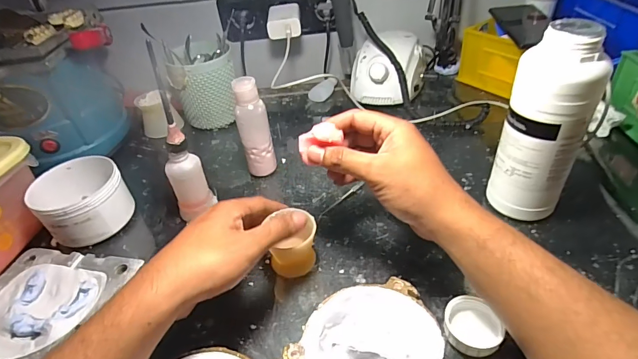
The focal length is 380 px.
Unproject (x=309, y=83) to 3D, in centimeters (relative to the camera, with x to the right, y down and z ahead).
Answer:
(-1.7, -17.3, 68.8)

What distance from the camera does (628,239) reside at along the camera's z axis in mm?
376

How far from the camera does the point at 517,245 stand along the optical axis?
0.260 m

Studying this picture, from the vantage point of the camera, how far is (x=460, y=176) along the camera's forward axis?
46.9cm

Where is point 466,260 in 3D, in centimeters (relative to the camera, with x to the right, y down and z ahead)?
(10.8, 5.9, 28.0)

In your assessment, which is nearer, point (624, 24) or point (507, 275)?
point (507, 275)

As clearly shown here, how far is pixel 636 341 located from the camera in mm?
216

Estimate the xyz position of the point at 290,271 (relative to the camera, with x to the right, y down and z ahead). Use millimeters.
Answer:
(-28, 89, 369)

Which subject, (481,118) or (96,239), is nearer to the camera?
(96,239)

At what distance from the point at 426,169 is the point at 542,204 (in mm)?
167

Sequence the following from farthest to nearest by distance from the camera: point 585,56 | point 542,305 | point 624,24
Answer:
point 624,24 > point 585,56 > point 542,305

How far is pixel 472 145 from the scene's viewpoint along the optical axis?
1.711 ft

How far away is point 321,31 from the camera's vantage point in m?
0.669

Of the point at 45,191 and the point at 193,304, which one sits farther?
the point at 45,191

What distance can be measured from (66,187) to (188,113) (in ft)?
0.675

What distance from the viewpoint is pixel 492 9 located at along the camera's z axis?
0.644m

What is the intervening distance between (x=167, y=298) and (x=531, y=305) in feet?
0.781

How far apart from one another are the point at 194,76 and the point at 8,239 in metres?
0.289

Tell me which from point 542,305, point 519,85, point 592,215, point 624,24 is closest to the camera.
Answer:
point 542,305

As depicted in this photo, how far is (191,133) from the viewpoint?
1.995 feet

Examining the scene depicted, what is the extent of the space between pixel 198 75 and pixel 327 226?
11.46 inches

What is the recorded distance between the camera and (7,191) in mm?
397

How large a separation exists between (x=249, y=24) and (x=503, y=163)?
48.3 cm
